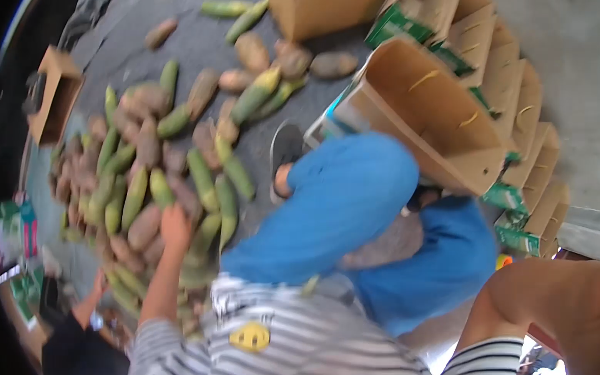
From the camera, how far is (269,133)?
28.00 inches

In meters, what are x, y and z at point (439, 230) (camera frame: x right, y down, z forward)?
(0.281, 0.093, 0.419)

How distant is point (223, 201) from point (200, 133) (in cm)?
21.3

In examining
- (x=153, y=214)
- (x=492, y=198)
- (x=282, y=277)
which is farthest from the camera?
(x=492, y=198)

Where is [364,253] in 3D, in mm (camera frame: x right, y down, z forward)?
(213, 225, 756)

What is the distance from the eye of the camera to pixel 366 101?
0.374 m

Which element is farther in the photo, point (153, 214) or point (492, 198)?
point (492, 198)

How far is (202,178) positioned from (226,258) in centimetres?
34.2

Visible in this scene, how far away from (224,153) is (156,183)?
0.784ft

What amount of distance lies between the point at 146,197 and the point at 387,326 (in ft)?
2.388

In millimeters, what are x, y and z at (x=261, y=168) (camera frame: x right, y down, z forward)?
(-121, -59, 724)

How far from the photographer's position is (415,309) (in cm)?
38.3

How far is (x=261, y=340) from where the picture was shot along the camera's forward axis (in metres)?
0.223

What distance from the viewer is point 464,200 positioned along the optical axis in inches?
19.22

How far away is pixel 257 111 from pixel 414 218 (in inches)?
24.49

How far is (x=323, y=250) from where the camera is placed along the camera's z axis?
0.318 m

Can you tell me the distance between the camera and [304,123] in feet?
2.327

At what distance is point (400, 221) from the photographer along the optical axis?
743mm

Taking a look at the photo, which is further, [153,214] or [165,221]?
[153,214]

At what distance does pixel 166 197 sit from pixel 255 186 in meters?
0.287

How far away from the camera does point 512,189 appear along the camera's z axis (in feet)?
1.813

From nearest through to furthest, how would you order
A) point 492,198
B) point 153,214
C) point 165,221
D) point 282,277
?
point 282,277 → point 165,221 → point 153,214 → point 492,198
